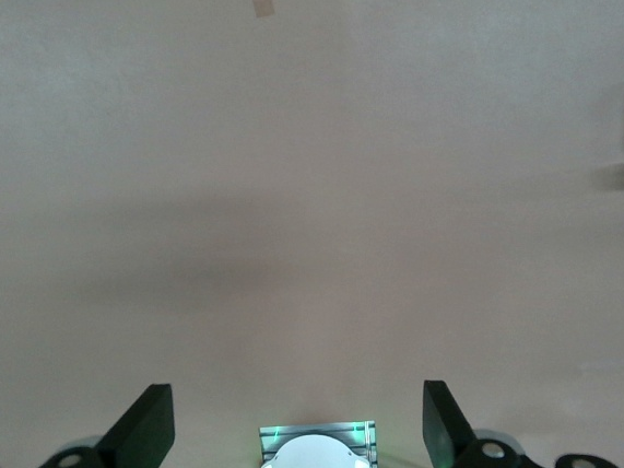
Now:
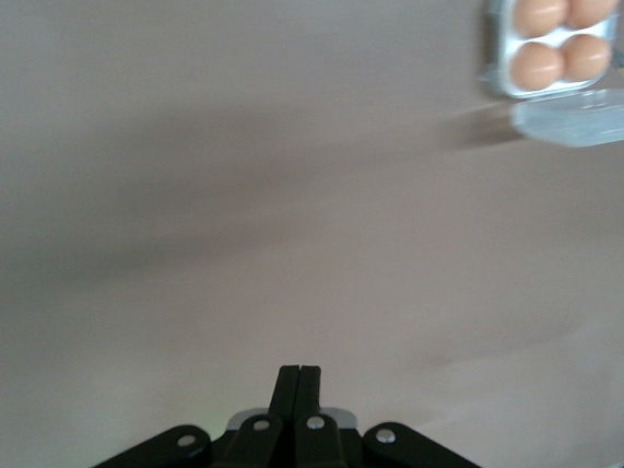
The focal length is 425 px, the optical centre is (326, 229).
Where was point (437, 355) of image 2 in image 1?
[575, 368]
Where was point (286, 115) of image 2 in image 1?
[483, 158]
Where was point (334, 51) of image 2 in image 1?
[523, 117]
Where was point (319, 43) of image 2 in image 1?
[514, 111]
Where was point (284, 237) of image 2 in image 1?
[466, 249]
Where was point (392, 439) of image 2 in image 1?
on the gripper
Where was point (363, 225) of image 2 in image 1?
[527, 245]
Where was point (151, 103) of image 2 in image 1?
[394, 144]
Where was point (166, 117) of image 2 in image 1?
[402, 155]
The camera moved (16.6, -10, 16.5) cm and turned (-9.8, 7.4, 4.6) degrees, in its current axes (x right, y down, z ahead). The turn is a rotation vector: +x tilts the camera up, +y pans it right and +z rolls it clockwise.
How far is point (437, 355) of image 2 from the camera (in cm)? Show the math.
In image 1: (575, 368)
Lens distortion: small
Without the rotation = (575, 368) rotated by (9.8, -7.4, -4.6) degrees = (505, 269)
Shift in y = 269 - 355 = -86 px
Pixels from centre = 269 - 229 = 40 px
Depth = (focal length × move down - pixels from centre × move ahead) / shift = (425 × (-10) - 40 × 16.5) / (-86) = (-4250 - 660) / (-86) = -4910 / (-86) = 57.1 cm
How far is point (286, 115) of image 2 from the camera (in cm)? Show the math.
In image 1: (483, 158)
Lens distortion: small
Without the rotation = (483, 158) rotated by (9.8, -7.4, -4.6) degrees = (420, 74)
Shift in x = 420 - 286 = 134 px
Pixels from centre = 420 - 326 = 94 px
Depth = (focal length × move right - pixels from centre × move ahead) / shift = (425 × 16.6 - 94 × 16.5) / 134 = (7055 - 1551) / 134 = 5504 / 134 = 41.1 cm
